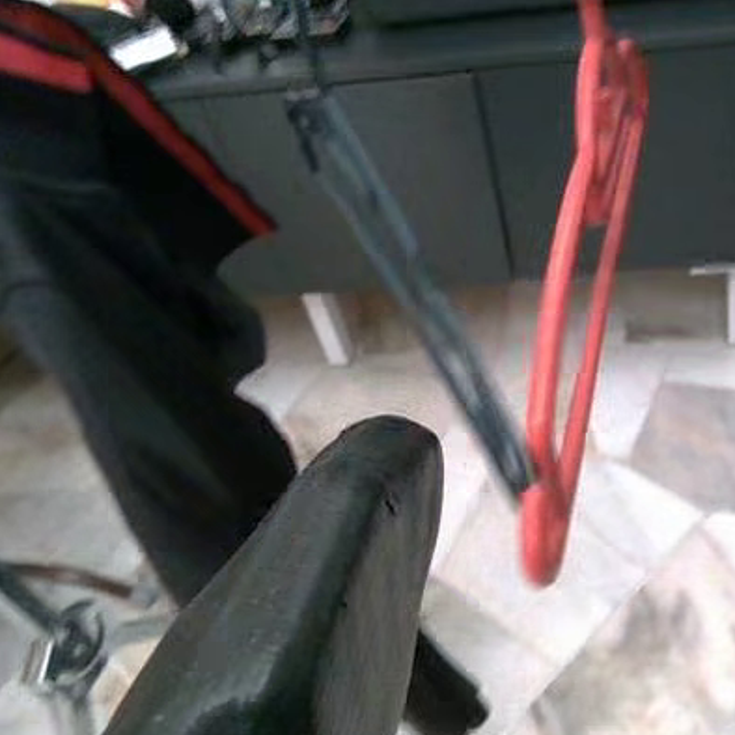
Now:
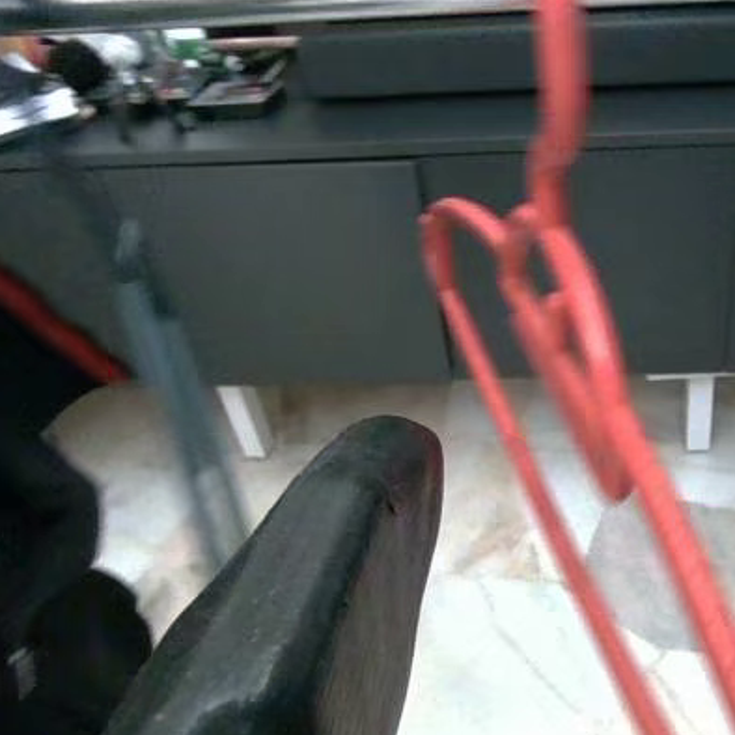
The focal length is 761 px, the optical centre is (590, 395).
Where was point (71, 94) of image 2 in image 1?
[170, 34]
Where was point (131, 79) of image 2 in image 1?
[222, 17]
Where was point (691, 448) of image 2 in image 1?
[733, 341]
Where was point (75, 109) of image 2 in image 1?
[174, 48]
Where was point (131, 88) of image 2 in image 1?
[222, 26]
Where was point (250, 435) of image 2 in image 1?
[334, 344]
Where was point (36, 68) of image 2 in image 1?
[136, 12]
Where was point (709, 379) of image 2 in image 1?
out of view
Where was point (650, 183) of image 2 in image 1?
[685, 84]
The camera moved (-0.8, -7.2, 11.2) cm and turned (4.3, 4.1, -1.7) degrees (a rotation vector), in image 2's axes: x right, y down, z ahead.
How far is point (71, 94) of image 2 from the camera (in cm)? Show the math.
Match in image 1: (170, 34)
Lens distortion: small
Without the rotation = (170, 34) rotated by (-4.3, -4.1, 1.7) degrees = (122, 75)
Shift in x = 122 - 71 = 51 px
Pixels from centre = 122 - 590 = -468 px
Depth = (focal length · move right - pixels from centre · move ahead) / shift = (761 · (-0.8) - (-468) · 11.2) / 51 = (-608.8 - (-5241.6)) / 51 = 4632.8 / 51 = 90.8 cm
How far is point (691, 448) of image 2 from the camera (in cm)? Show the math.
Match in image 1: (733, 341)
Lens distortion: small
Without the rotation = (733, 341) rotated by (-4.3, -4.1, 1.7) degrees = (678, 402)
Shift in y = 402 - 448 = -46 px
Pixels from centre = 402 - 395 = 7 px
Depth = (focal length · move down - pixels from centre · move ahead) / shift = (761 · (-7.2) - 7 · 11.2) / (-46) = (-5479.2 - 78.4) / (-46) = -5557.6 / (-46) = 120.8 cm
